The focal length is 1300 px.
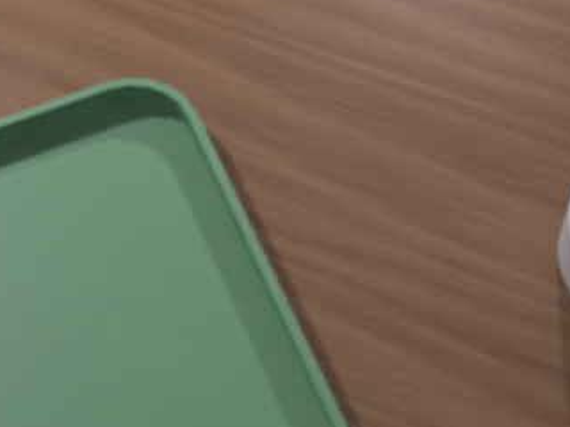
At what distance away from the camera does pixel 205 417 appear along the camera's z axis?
48.7 centimetres

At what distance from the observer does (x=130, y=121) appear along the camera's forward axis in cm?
55.5

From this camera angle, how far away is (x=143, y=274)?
518 mm

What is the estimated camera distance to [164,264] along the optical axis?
520 mm

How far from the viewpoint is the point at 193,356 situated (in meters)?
0.500

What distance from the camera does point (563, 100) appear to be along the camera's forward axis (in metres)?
0.560
